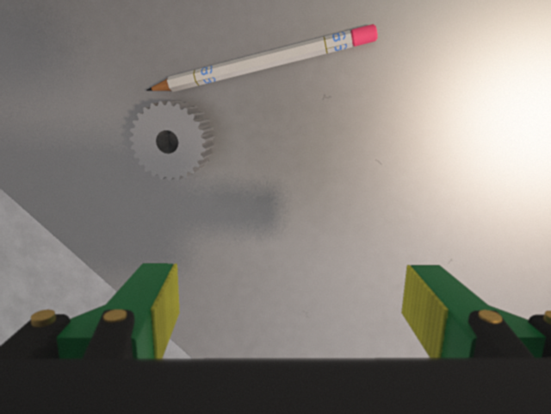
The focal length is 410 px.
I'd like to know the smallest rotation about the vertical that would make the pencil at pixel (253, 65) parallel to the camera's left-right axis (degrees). around 13 deg
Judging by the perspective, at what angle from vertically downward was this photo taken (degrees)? around 17 deg
